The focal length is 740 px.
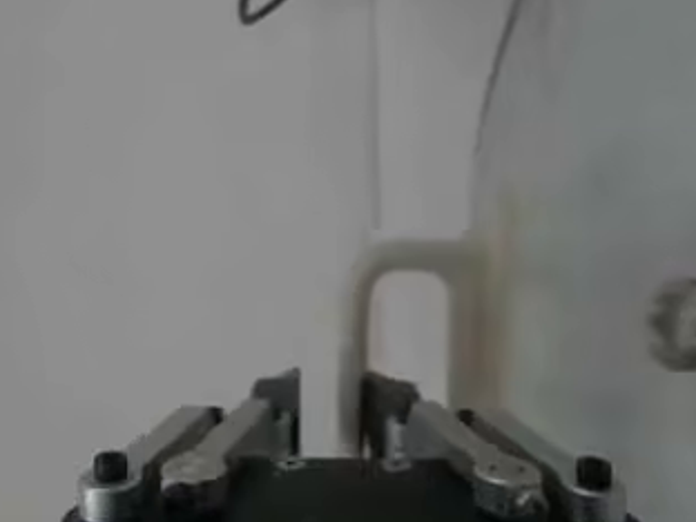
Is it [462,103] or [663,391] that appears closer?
[663,391]

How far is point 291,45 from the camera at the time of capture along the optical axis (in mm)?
607

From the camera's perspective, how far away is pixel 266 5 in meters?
0.601

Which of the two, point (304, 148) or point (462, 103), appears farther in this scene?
point (304, 148)

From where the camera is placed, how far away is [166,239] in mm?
590

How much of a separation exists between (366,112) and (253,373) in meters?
0.238

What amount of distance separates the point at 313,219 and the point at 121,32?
0.717 ft

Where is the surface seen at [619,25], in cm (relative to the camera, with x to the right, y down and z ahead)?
(8.6, -7.5, 23.7)

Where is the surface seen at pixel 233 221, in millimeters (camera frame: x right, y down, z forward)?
(-96, -33, 602)

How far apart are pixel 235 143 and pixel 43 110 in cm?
15.6

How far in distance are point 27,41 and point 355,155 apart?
0.281 m

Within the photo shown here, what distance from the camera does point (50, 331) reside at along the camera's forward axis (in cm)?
57.3

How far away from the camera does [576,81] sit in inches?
10.51

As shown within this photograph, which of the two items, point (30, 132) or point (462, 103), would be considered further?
point (30, 132)

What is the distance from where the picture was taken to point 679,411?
0.703 ft

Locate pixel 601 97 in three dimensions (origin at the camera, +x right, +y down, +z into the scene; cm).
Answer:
(8.4, -5.5, 24.9)

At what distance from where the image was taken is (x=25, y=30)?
55.3cm

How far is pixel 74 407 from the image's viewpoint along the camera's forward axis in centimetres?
57.9

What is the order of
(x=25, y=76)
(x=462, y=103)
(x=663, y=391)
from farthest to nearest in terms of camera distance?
(x=25, y=76) → (x=462, y=103) → (x=663, y=391)

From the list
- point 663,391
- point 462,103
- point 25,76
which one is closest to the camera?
point 663,391

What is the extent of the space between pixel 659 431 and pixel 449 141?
0.229 meters

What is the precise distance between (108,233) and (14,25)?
18.0 centimetres

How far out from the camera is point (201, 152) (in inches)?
23.44
